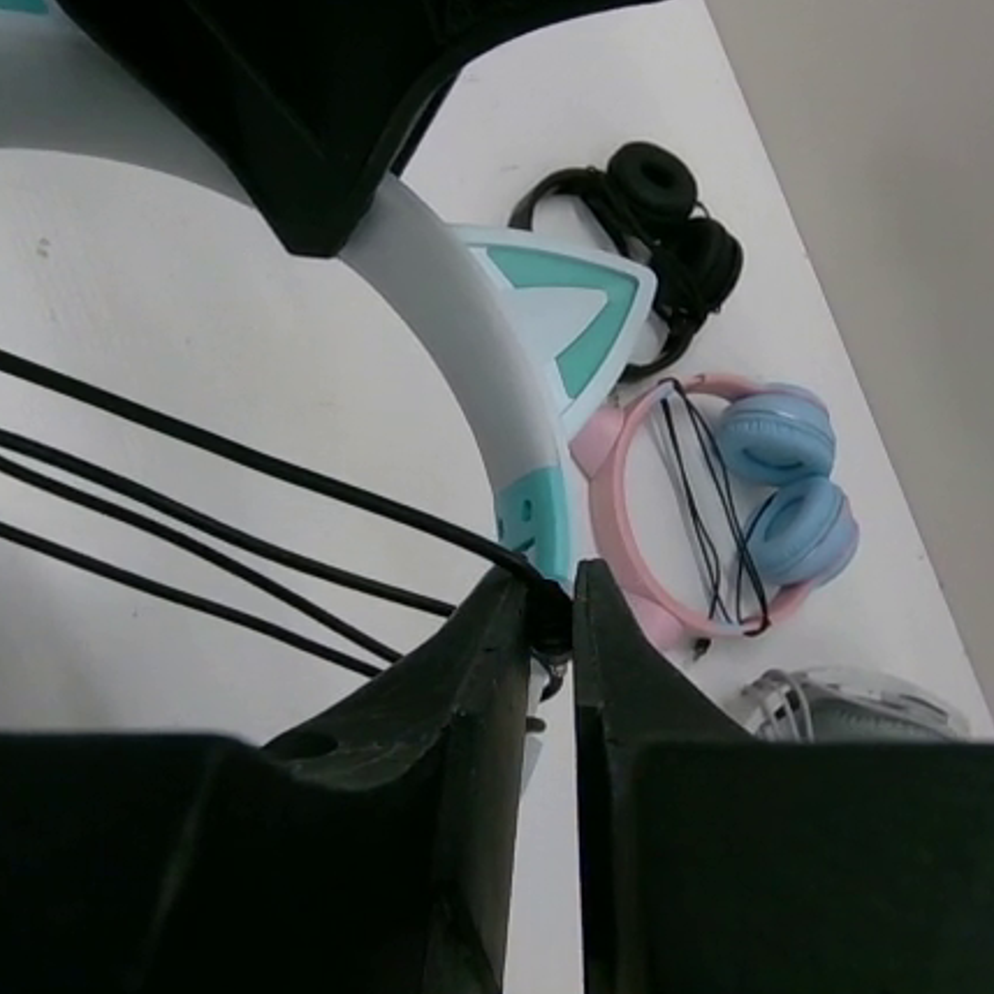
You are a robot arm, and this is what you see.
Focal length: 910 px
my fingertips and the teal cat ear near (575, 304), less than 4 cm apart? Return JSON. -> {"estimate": false}
